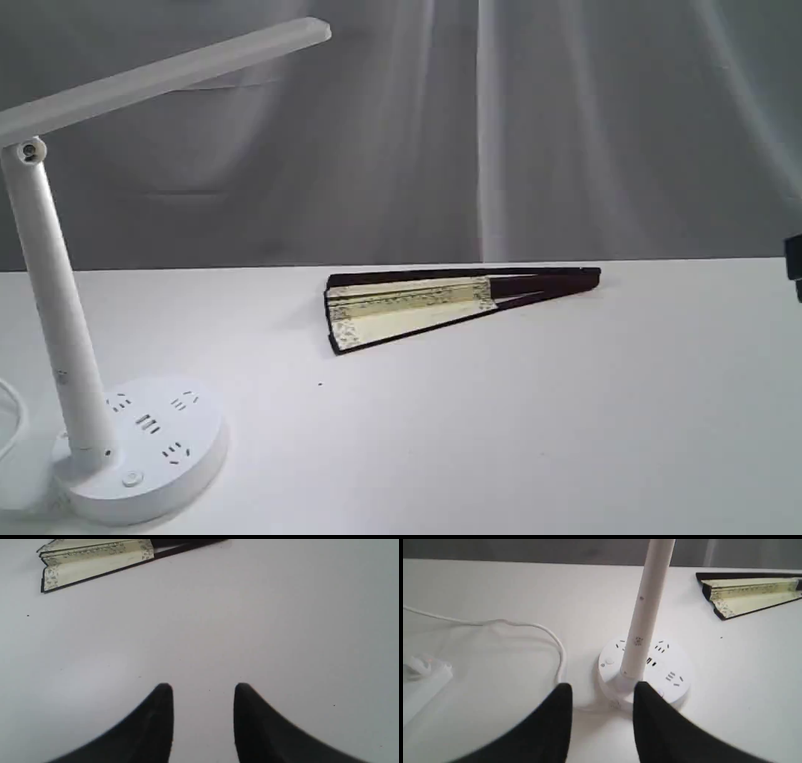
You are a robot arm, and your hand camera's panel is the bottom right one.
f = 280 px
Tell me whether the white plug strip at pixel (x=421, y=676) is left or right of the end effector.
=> Left
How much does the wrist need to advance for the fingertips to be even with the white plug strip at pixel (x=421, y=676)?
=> Approx. 26.1 centimeters
